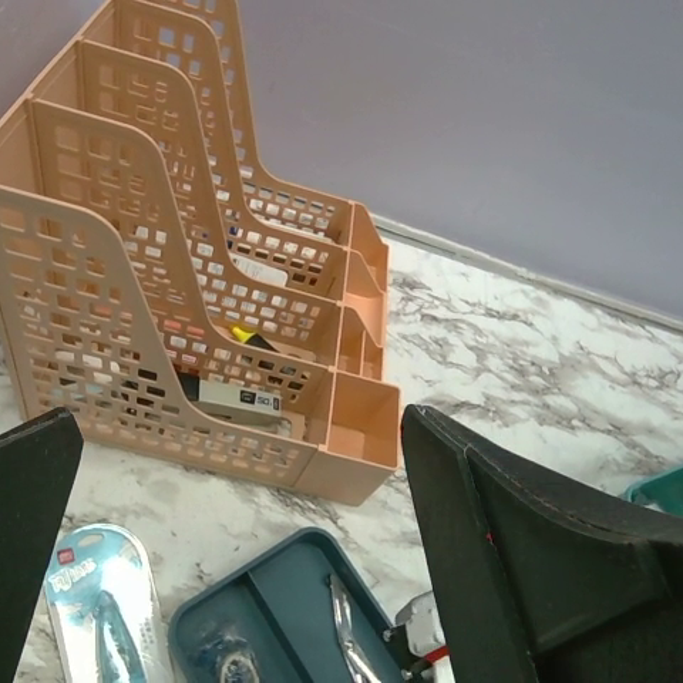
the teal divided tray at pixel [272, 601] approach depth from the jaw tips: 0.05 metres
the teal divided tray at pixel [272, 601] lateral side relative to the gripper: right
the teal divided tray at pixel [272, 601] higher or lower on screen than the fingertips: lower
